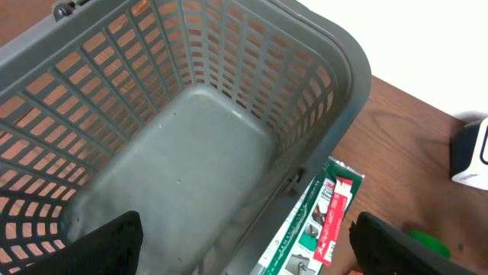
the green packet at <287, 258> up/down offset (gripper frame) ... down 29.3 centimeters
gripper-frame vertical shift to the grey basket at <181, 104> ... down 8.5 centimeters
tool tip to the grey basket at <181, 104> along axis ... 40.3 centimeters
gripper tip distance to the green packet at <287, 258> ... 36.9 centimeters
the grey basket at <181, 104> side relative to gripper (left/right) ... left
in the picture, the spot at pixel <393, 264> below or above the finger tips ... below
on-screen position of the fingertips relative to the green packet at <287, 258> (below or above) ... above
